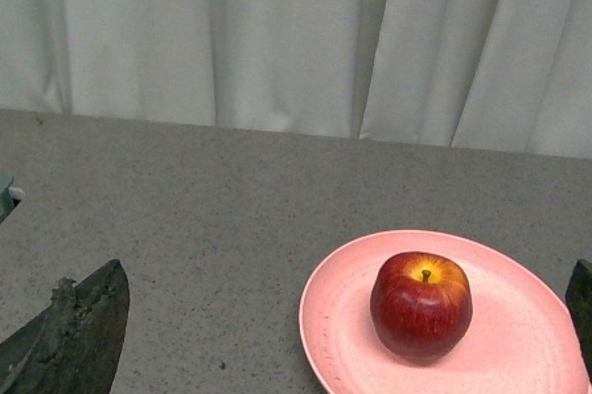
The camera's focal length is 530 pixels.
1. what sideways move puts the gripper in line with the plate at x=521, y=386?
Right by 6.5 inches.
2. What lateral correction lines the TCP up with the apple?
Right by 3.2 inches.
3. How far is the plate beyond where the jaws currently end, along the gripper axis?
7.4 inches.
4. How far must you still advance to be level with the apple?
7.9 inches.
